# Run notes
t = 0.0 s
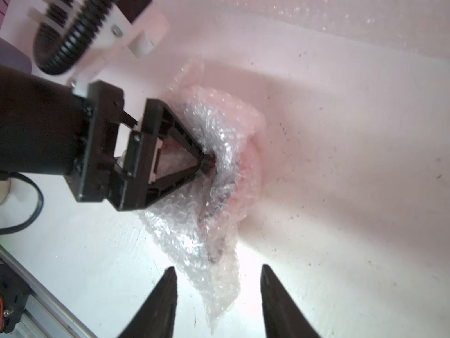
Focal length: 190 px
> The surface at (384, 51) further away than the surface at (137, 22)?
yes
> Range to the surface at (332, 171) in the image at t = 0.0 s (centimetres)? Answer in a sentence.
Seen from the camera, the surface at (332, 171) in the image at t = 0.0 s lies at a depth of 19.7 cm.
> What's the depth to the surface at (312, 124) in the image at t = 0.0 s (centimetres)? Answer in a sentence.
The depth of the surface at (312, 124) in the image at t = 0.0 s is 20.7 cm.
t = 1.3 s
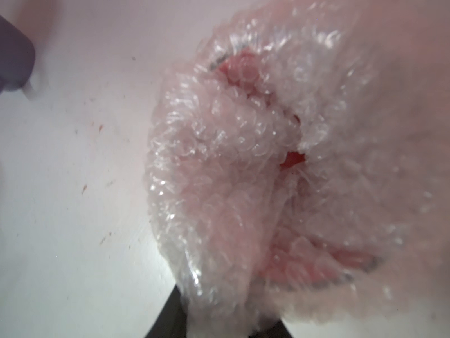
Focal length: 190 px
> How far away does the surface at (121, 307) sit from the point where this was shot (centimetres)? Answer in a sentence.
From the lens, the surface at (121, 307) is about 17.2 cm away.
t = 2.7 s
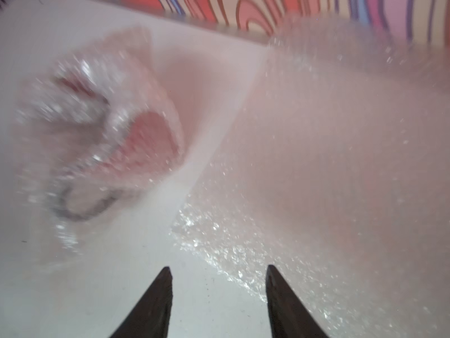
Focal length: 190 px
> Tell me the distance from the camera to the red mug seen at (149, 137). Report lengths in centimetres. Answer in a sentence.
The red mug seen at (149, 137) is at a depth of 16.0 cm.
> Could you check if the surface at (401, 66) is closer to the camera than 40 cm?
yes
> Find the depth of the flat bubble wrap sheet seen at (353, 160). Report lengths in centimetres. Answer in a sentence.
Relative to the camera, the flat bubble wrap sheet seen at (353, 160) sits at a depth of 20.7 cm.
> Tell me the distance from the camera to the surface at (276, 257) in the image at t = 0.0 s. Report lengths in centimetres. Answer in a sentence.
Along the camera's viewing axis, the surface at (276, 257) in the image at t = 0.0 s is 20.1 cm out.
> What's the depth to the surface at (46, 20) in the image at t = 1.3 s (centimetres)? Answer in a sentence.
The camera is separated from the surface at (46, 20) in the image at t = 1.3 s by 23.8 cm.
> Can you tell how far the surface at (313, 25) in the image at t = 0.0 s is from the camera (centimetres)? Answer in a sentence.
Along the camera's viewing axis, the surface at (313, 25) in the image at t = 0.0 s is 21.9 cm out.
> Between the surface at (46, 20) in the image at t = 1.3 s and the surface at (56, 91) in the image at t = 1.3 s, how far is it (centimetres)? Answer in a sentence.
As the crow flies, the surface at (56, 91) in the image at t = 1.3 s to the surface at (46, 20) in the image at t = 1.3 s is 9.9 cm.
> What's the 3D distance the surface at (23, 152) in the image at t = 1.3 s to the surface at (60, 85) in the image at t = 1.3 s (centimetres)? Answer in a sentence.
The surface at (60, 85) in the image at t = 1.3 s lies at a distance from the surface at (23, 152) in the image at t = 1.3 s of about 8.8 cm.
